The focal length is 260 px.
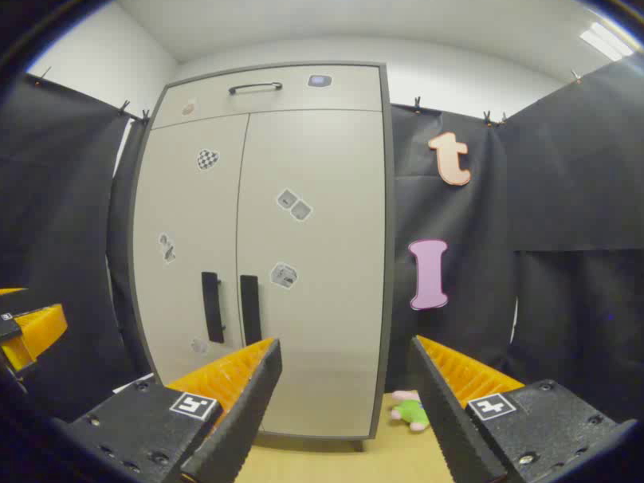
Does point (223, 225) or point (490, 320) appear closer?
point (223, 225)

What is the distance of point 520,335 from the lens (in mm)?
941

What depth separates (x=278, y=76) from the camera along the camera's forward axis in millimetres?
457

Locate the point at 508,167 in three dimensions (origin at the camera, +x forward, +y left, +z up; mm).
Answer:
(1046, -985, 457)

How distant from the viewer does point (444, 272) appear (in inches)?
42.84

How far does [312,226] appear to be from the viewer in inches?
16.60

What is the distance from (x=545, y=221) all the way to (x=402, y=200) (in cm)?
70.2

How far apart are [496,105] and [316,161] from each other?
4.943 feet

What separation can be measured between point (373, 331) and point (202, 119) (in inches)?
23.52

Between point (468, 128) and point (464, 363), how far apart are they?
1.447 meters

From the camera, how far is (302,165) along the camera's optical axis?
43.0 cm

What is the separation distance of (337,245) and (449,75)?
1582mm

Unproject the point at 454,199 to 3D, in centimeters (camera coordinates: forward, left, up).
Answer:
(109.0, -63.2, 23.1)

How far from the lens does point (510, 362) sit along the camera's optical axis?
95.9 centimetres

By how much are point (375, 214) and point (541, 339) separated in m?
1.159

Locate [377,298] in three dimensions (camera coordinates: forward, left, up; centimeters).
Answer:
(42.1, -9.4, -11.1)

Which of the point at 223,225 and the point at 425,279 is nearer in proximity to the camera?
the point at 223,225

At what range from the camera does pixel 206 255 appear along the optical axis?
0.435 metres

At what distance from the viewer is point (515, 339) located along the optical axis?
0.969 m

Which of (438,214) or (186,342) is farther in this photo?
(438,214)

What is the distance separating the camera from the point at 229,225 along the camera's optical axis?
43.4 cm
